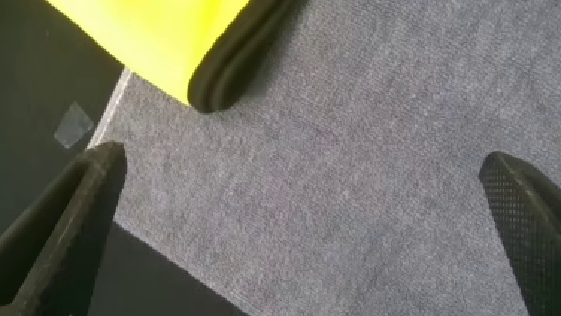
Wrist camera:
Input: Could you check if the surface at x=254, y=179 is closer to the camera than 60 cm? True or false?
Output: True.
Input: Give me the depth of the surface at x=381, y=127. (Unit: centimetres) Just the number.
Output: 23.8
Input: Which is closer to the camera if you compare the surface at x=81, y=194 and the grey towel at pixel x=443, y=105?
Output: surface at x=81, y=194
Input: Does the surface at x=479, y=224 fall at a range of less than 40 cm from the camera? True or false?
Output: True.
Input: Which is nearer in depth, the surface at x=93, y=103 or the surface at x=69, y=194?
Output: surface at x=69, y=194
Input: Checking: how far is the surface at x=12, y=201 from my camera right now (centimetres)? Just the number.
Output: 32.5
